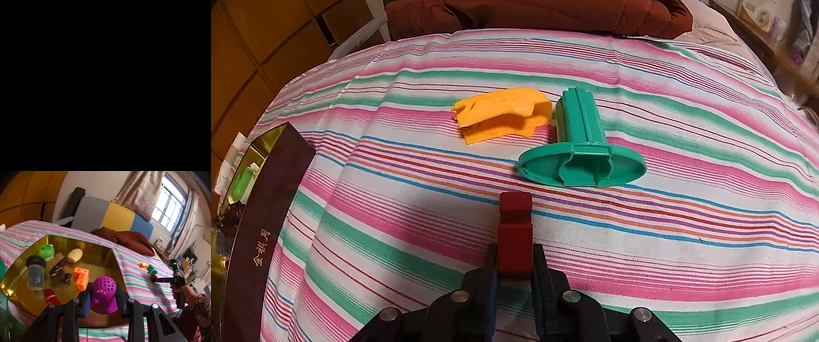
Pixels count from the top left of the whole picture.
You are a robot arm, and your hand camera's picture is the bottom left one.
What's the spatial distance between point (158, 252) and the green cap at pixel (46, 251) in cm?
Answer: ~137.0cm
How far is the orange block at pixel (81, 276) from me, looking through this camera in cm?
Answer: ~20.3cm
Which of the two, the gold tray at pixel (105, 255) or point (130, 198), is further from the camera?
Answer: Point (130, 198)
10cm — is the green cap at pixel (46, 251) closer than that to the camera?
Answer: No
Looking at this photo, would you say point (165, 298) is nearer to the camera than point (39, 294)?
Answer: No
